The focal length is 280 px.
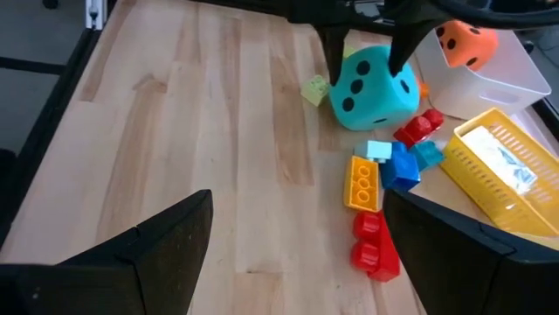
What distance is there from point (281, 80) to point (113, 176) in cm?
24.7

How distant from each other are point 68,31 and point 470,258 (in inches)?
72.69

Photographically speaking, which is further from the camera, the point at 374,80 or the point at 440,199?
the point at 440,199

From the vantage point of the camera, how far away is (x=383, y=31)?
539mm

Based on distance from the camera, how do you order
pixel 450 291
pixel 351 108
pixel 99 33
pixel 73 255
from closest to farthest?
pixel 450 291
pixel 73 255
pixel 351 108
pixel 99 33

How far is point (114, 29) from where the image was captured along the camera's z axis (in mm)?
390

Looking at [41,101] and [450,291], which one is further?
[41,101]

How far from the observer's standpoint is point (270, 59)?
1.397ft

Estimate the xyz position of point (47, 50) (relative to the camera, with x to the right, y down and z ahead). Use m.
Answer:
(-1.079, -0.498, 1.314)

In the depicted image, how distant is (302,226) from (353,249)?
55 mm

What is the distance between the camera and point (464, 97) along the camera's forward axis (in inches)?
16.10

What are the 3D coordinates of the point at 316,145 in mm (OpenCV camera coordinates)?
(47, -14, 356)

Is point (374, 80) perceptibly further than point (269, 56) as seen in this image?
No

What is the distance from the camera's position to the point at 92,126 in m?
0.301

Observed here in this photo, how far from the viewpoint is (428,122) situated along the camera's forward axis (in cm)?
36.8

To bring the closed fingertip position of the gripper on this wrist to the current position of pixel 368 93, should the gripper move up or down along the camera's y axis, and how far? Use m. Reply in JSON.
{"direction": "up", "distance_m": 0.092}

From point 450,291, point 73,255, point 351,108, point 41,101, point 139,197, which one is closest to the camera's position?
point 450,291

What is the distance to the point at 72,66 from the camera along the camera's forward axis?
33.6 centimetres

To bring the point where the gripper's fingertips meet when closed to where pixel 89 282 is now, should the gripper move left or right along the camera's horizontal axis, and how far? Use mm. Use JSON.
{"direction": "left", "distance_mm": 42}

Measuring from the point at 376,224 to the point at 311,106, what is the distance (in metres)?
0.181

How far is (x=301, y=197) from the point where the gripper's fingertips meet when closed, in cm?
20.4

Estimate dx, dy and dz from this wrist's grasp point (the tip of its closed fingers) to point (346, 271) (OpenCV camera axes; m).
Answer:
(0.055, 0.093, 0.168)

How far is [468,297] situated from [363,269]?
21.7 cm

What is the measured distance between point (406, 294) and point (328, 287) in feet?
0.266

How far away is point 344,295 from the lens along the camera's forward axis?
0.868 feet

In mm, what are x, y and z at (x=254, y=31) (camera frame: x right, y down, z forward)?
(-39, -203, 458)

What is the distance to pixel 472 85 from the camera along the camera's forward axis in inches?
15.29
